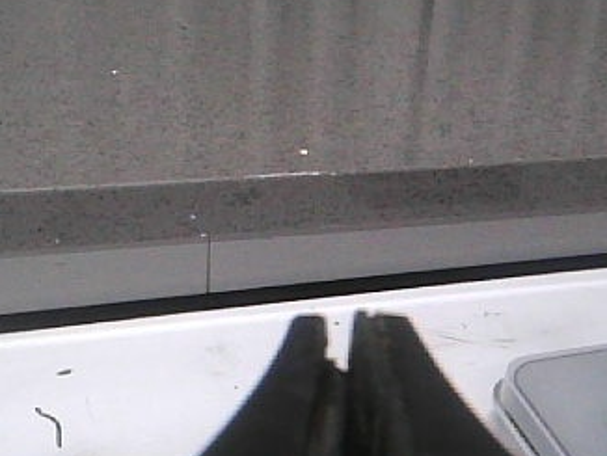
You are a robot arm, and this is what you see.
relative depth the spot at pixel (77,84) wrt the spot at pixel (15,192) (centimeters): 15.3
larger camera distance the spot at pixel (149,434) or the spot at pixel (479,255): spot at pixel (479,255)
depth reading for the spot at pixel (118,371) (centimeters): 54.8
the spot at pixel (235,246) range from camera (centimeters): 59.0
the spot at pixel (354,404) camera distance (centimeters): 11.1
